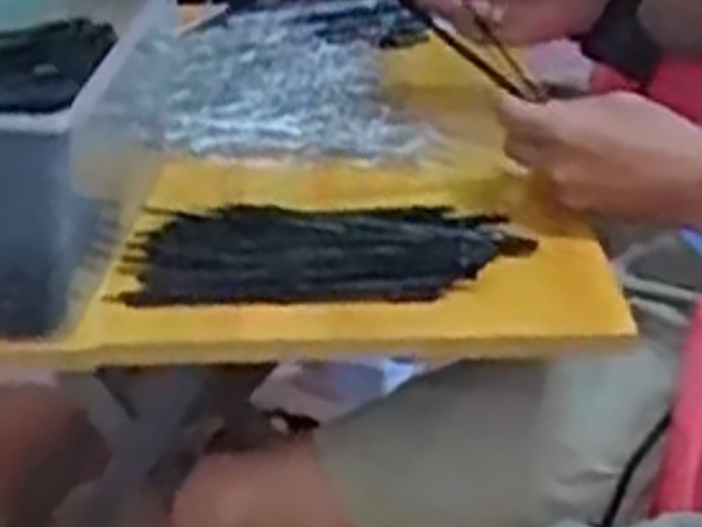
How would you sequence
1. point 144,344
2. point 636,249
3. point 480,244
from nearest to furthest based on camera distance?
1. point 144,344
2. point 480,244
3. point 636,249

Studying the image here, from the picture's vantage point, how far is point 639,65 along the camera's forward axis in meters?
1.119

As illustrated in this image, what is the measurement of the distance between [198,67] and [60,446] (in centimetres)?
37.0

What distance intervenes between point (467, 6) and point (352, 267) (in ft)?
0.630

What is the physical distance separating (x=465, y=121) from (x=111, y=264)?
0.958ft

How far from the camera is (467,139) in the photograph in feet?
3.397

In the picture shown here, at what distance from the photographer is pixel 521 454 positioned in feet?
3.147

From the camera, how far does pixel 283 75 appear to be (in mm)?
1057

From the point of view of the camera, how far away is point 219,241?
2.972 ft

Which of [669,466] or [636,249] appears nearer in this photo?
[669,466]

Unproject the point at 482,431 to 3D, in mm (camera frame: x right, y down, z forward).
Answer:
(81, 104, 960)

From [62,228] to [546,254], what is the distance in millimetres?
293

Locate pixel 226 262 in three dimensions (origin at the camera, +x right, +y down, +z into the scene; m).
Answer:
(-0.072, -0.001, 0.891)

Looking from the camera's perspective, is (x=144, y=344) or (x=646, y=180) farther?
(x=646, y=180)

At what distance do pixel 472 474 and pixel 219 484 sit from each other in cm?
15.7

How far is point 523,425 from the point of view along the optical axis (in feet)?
3.161

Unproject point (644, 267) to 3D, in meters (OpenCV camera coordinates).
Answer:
(0.201, 0.003, 1.083)

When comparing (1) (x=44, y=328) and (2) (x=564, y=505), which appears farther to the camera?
(2) (x=564, y=505)

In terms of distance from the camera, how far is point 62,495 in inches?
50.35

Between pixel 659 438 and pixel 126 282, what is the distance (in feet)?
1.102

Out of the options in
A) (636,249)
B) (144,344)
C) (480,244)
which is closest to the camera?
(144,344)

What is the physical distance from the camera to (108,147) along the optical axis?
3.123 ft

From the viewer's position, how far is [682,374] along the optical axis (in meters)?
0.904
